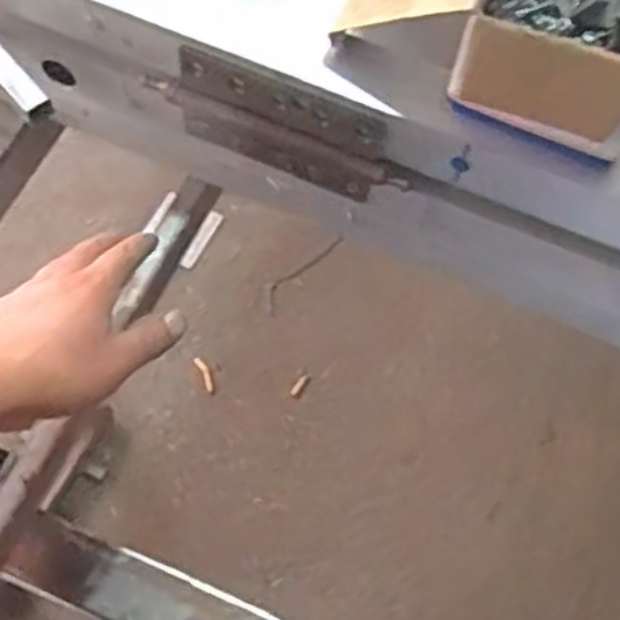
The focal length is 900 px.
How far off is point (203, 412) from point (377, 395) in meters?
0.287

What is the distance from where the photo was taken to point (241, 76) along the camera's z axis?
604 mm

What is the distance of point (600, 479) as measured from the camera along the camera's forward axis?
4.725 ft

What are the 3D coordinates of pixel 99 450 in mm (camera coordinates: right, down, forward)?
(-336, 223, 1448)

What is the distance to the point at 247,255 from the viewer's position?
1592 millimetres

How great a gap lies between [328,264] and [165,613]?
3.266ft

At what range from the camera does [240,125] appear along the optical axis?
64.9 centimetres

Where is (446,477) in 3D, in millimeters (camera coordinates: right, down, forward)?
(216, 264, 1438)

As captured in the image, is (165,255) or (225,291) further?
(225,291)

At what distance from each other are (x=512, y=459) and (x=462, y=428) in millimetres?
95

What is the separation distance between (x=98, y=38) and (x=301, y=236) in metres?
0.970

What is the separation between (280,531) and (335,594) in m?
0.124

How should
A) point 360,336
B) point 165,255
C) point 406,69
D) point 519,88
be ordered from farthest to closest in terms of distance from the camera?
point 360,336 → point 165,255 → point 406,69 → point 519,88

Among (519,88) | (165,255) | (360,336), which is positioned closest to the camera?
(519,88)

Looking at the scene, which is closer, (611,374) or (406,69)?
(406,69)

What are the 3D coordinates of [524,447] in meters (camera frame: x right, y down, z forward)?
(0.347, 0.222, 1.467)

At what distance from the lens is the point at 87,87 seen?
2.316 ft

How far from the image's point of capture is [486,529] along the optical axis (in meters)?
1.423

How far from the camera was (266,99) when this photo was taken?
611 millimetres

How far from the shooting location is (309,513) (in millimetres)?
1416

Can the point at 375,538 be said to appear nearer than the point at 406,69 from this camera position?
No

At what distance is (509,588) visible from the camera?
139.6 cm

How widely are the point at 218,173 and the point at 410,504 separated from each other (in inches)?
33.50
